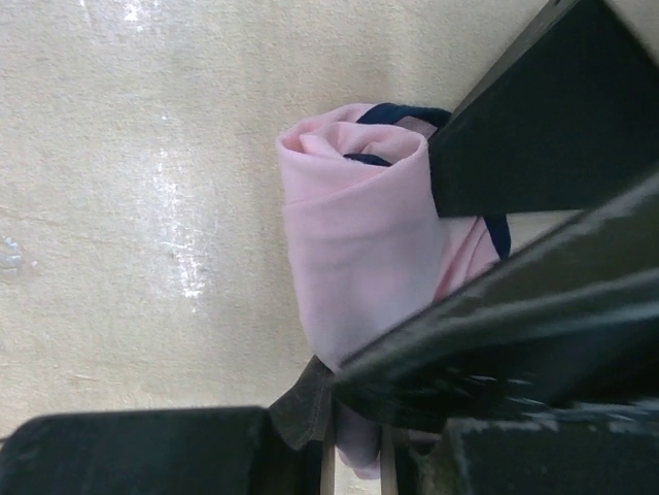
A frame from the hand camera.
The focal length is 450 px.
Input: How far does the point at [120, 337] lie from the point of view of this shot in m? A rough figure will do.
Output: 0.16 m
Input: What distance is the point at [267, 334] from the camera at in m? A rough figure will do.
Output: 0.16 m
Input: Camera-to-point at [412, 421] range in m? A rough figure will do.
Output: 0.08 m
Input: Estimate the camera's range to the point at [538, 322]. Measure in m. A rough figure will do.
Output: 0.05 m
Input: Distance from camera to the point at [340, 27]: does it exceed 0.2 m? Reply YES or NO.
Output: NO
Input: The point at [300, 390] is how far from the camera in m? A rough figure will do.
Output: 0.10 m
